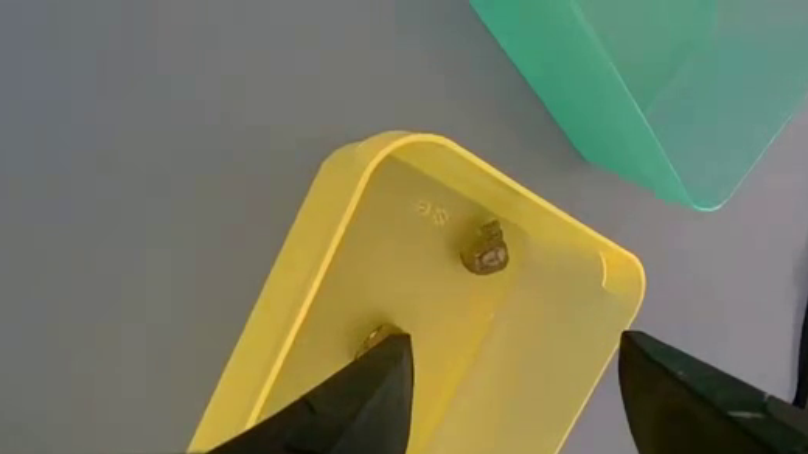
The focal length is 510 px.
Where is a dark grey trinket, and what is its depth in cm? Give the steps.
Location: (485, 247)
Endpoints: (459, 256), (506, 243)
Span in the image = sqrt((506 - 459)^2 + (256 - 243)^2) = 49 px
True span: about 2.1 cm
Depth = focal length * true span / span in the image = 510 * 2.1 / 49 = 21.9 cm
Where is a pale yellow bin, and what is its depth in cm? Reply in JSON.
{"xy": [437, 358], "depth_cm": 24.4}
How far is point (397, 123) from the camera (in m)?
0.198
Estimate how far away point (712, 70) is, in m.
0.244
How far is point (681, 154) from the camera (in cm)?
22.7
